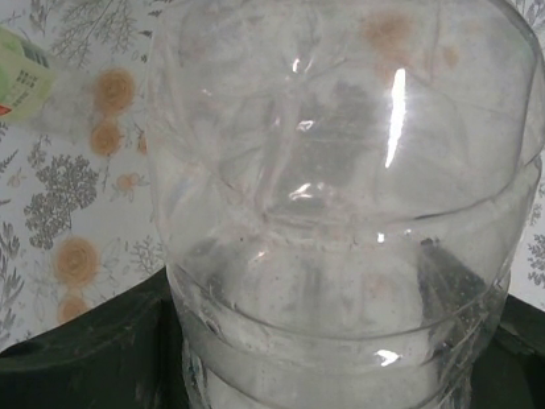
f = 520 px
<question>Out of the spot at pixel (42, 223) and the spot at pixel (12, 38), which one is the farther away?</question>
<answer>The spot at pixel (42, 223) is deeper.</answer>
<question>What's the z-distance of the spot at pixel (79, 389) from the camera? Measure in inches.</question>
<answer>About 2.8 in from the camera.</answer>
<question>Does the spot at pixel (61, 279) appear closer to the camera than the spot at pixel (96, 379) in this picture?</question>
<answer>No</answer>
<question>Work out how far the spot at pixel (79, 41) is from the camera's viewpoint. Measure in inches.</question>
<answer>18.2 in, roughly.</answer>
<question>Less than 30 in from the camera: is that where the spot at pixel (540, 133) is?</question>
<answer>Yes</answer>
